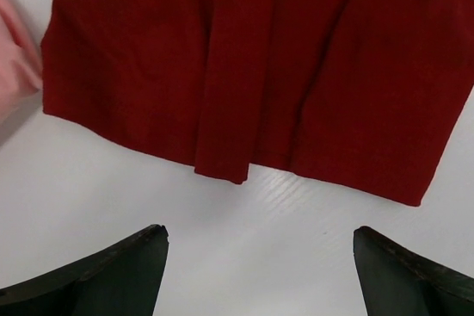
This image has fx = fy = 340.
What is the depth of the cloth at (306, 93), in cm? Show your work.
Real size ≈ 23.5 cm
Edges: (44, 93), (468, 93)
Apparent size = 468 − 44 = 424 px
Distance = focal length × real size ÷ apparent size = 340 × 23.5 ÷ 424 = 18.8 cm
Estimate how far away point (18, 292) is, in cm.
7.7
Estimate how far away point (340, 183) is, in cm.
21.5
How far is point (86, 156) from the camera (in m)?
0.22
